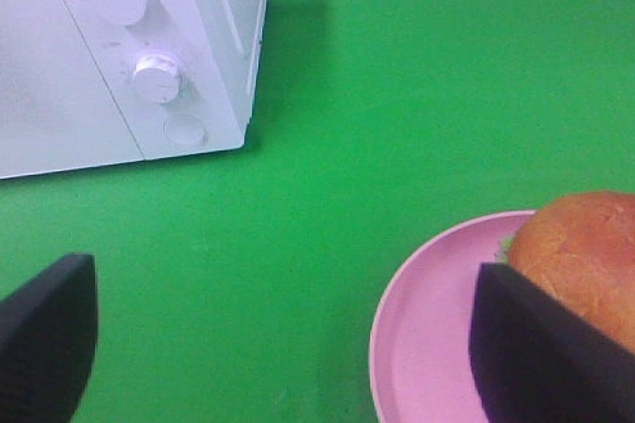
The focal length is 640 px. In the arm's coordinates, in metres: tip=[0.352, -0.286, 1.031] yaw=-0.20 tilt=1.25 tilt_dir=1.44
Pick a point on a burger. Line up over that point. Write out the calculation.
Burger: pixel (611, 268)
Going straight down, the gripper lands: below the image
Gap right in the image ≈ 0.123 m
Gap up in the image ≈ 0.120 m
Image right, in the arm's axes = (cos(yaw), sin(yaw)) = (cos(-0.20), sin(-0.20)) = (0.980, -0.199)
Image up, in the arm's axes = (-sin(yaw), cos(yaw)) = (0.199, 0.980)
Move = gap right × image right + gap up × image up = 0.123 × (0.980, -0.199) + 0.120 × (0.199, 0.980) = (0.144, 0.093) m
Goal = tip + move = (0.352, -0.286) + (0.144, 0.093) = (0.496, -0.193) m
Distance to move = √(0.144² + 0.093²) = 0.171 m
Lined up to begin with (within 0.02 m)? 0.171 ≥ 0.02, so no
